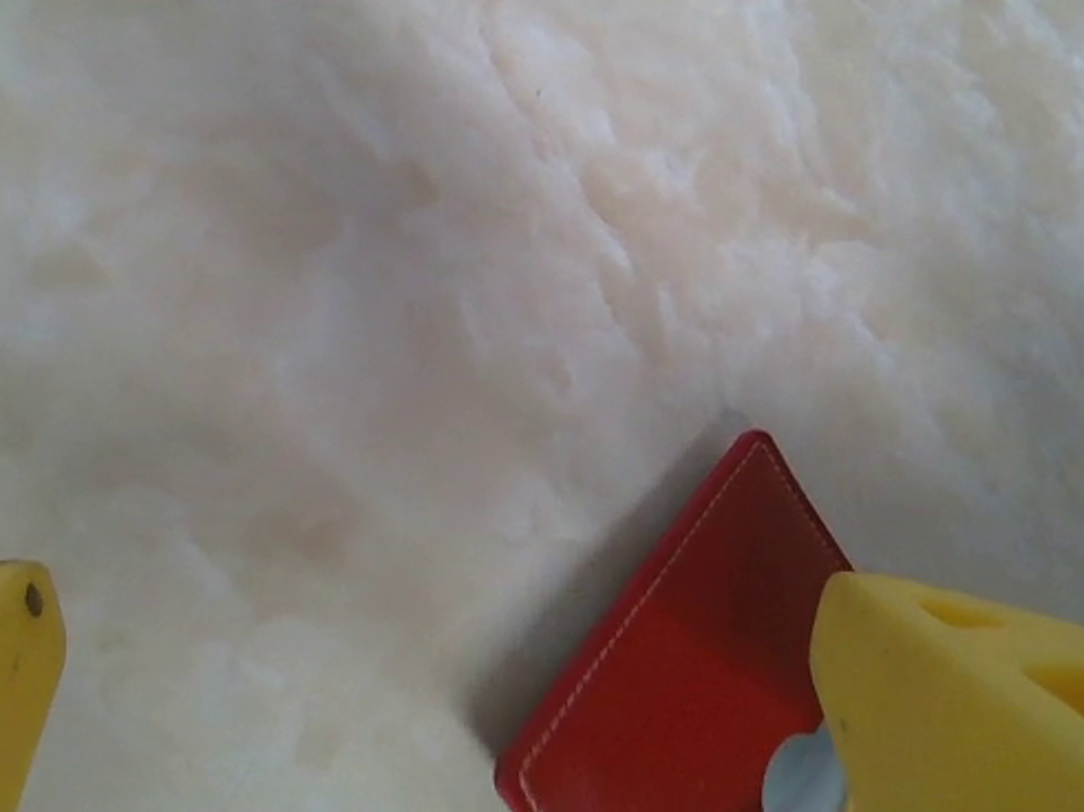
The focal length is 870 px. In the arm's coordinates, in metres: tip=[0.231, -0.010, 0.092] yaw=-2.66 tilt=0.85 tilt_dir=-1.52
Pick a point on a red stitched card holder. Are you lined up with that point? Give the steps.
Red stitched card holder: at (670, 716)
Going straight down, the gripper lands at: (252, 588)
Offset right in the image ≈ 0.086 m
Offset up in the image ≈ -0.025 m
Image right, in the arm's axes = (cos(yaw), sin(yaw)) = (cos(-2.66), sin(-2.66)) = (-0.886, -0.463)
Image up, in the arm's axes = (-sin(yaw), cos(yaw)) = (0.463, -0.886)
Move = offset right × image right + offset up × image up = 0.086 × (-0.886, -0.463) + (-0.025) × (0.463, -0.886) = (-0.088, -0.018) m
Target = tip + move = (0.231, -0.010) + (-0.088, -0.018) = (0.143, -0.028) m
Distance to move = √((-0.088)² + (-0.018)²) = 0.090 m
Lined up (within 0.02 m)? 0.090 ≥ 0.02, so no
